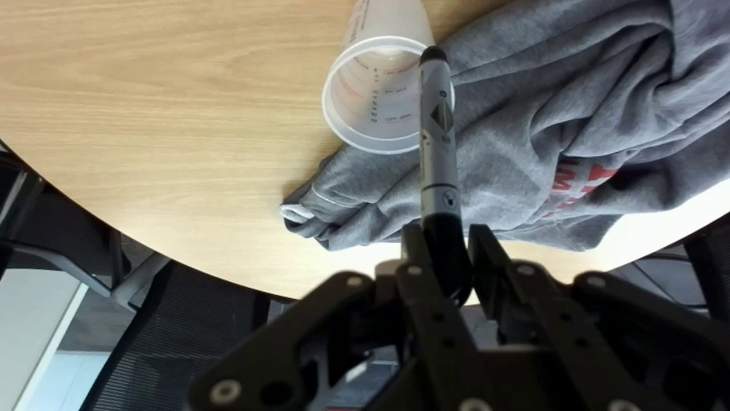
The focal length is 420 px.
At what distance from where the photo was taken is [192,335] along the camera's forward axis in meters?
1.040

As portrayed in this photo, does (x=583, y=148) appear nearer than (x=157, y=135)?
Yes

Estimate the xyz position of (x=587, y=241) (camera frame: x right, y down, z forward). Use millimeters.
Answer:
(297, 48, 570)

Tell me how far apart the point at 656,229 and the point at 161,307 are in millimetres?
1050

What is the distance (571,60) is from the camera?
1.154ft

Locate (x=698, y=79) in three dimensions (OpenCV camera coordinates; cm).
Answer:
(23.8, -9.2, 30.3)

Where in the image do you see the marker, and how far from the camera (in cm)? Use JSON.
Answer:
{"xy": [438, 137], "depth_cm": 18.5}

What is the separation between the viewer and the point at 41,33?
37.6cm

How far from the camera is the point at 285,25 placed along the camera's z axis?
1.198 feet

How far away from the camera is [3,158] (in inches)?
33.75

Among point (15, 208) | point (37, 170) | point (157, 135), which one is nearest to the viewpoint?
point (157, 135)

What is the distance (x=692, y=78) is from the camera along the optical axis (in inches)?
12.01

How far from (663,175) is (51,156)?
681 millimetres

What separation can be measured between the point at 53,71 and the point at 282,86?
21.9 cm

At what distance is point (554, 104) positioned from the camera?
1.168ft

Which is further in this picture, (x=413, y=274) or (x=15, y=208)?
(x=15, y=208)

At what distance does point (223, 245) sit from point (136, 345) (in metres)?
0.531

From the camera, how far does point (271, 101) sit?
42.9cm
